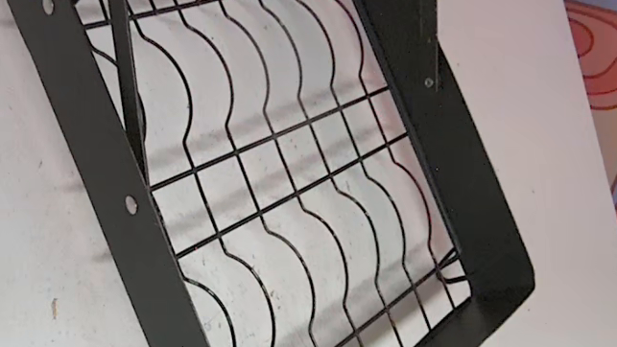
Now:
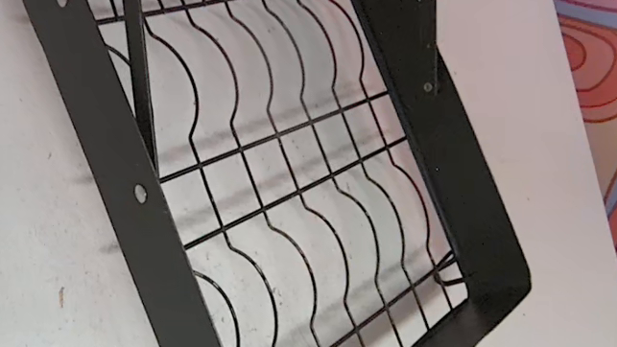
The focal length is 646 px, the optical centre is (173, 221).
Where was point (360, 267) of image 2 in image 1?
[359, 268]
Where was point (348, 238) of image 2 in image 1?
[348, 239]
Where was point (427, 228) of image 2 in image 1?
[428, 226]
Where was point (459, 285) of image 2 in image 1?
[461, 283]
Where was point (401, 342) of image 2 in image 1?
[402, 344]
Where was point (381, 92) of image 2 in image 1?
[381, 88]
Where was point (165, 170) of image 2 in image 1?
[157, 176]
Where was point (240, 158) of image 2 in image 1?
[235, 161]
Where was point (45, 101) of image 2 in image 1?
[35, 108]
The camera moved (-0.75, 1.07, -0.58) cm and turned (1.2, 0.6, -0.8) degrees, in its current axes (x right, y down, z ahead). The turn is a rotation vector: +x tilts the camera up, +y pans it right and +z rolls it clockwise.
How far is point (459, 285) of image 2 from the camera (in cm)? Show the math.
Match in image 1: (461, 283)
Lens distortion: small
Corrected for the turn = (461, 283) rotated by (-1.2, -0.6, 0.8) degrees = (453, 300)
Parallax in y = 300 - 285 = 15 px
Pixels from centre = 300 - 221 = 79 px
Depth = (focal length · move down - pixels from centre · move ahead) / parallax = (646 · 1.07 - 79 · (-0.58)) / 15 = (691.22 - (-45.82)) / 15 = 737.04 / 15 = 49.1 cm
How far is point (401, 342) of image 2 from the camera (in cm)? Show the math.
Match in image 1: (402, 344)
Lens distortion: small, but non-square pixels can throw off triangulation
Depth ≈ 44.2 cm
